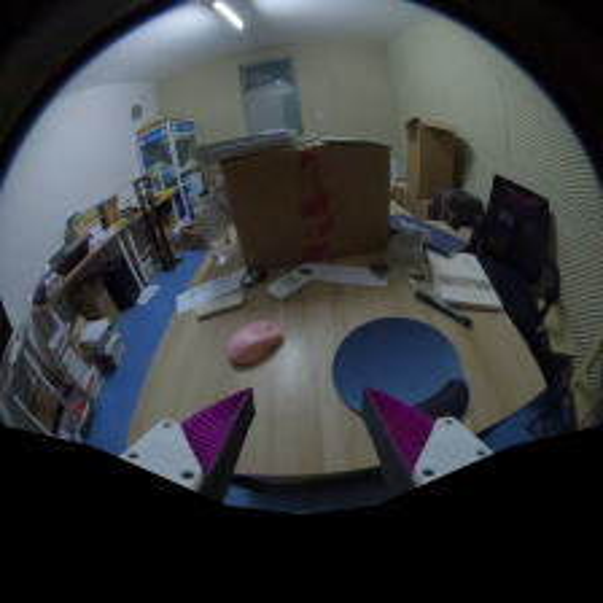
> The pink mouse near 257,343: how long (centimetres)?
close to 10.2 cm
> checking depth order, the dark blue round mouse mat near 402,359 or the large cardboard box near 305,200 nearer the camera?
Pretty sure it's the dark blue round mouse mat.
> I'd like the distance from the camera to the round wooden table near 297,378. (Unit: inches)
Looks like 14.5 in.
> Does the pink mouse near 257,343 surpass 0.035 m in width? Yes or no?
Yes
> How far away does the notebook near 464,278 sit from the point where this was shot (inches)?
Roughly 19.4 in from the viewpoint.
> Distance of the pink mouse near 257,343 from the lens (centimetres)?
Approximately 39.8 cm.
